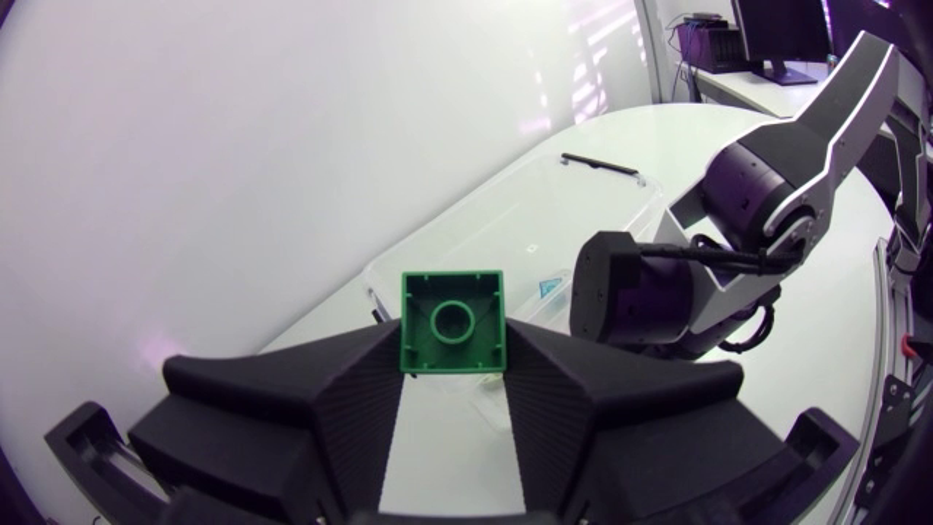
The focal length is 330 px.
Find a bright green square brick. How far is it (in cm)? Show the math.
Location: (454, 309)
Opposite edges: (450, 271), (453, 373)
Span in pixels = √((453 − 450)² + (373 − 271)²) = 102 px
Actual span ≈ 3.4 cm
Distance = focal length × actual span ÷ span in pixels = 330 × 3.4 ÷ 102 = 11.0 cm
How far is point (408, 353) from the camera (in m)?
0.100
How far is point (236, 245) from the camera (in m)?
0.512
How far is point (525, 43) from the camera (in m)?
0.759
